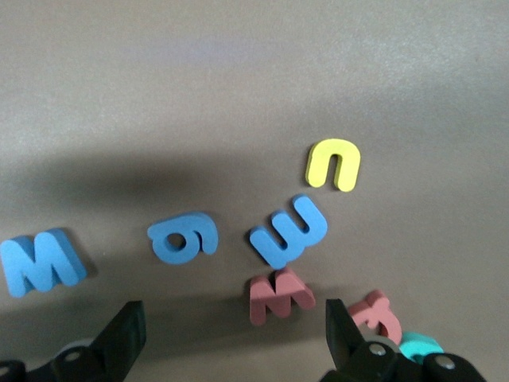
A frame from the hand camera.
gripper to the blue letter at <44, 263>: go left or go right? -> left
